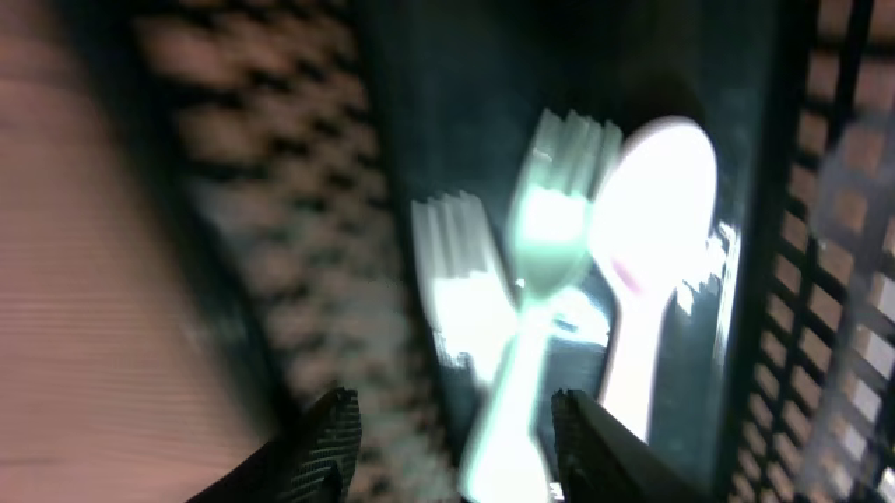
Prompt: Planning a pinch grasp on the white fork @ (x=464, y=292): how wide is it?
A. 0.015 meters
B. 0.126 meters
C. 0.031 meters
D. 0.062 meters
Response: C. 0.031 meters

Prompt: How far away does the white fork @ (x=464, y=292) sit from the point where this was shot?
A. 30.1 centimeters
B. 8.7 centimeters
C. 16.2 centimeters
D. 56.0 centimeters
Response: C. 16.2 centimeters

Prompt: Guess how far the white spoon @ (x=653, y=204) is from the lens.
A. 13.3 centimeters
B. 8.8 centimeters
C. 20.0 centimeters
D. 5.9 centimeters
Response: A. 13.3 centimeters

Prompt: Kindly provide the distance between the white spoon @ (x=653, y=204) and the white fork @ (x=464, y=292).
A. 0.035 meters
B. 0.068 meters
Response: B. 0.068 meters

